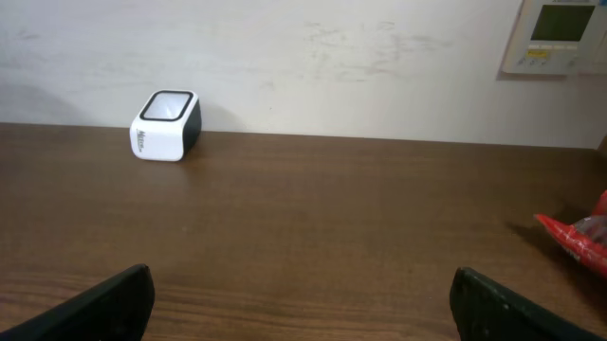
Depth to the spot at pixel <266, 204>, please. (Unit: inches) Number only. 16.7
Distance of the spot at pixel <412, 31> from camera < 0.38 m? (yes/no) No
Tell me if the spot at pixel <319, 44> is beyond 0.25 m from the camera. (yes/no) Yes
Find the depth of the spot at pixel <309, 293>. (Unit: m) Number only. 0.297
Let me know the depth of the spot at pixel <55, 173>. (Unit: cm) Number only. 47.8
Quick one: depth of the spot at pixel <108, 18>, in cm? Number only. 54.8
